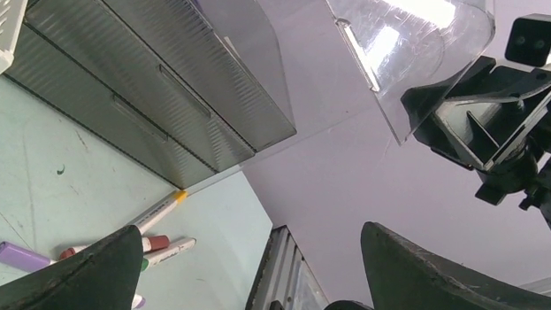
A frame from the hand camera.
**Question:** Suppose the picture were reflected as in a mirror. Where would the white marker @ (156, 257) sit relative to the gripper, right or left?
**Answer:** Right

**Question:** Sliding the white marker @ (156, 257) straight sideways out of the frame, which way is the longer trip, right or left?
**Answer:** Right

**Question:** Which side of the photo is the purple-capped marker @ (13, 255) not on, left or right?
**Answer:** Right

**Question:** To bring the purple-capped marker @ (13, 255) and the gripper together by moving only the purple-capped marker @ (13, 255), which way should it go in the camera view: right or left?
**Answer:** Right

